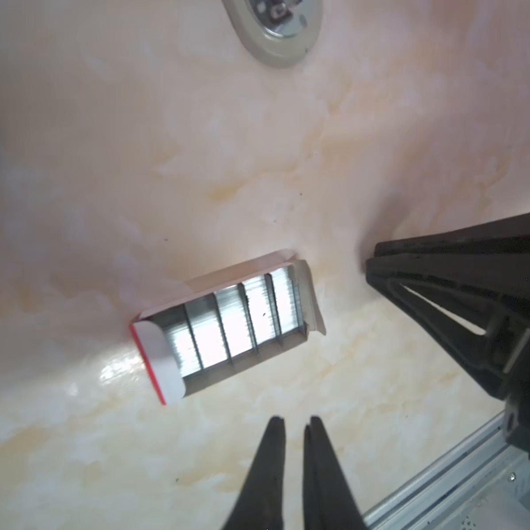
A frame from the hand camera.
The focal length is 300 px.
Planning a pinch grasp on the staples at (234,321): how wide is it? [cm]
4.7

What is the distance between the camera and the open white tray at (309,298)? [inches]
6.1

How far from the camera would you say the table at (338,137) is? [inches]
5.6

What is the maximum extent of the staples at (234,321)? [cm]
8.2

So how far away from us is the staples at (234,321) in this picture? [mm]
140

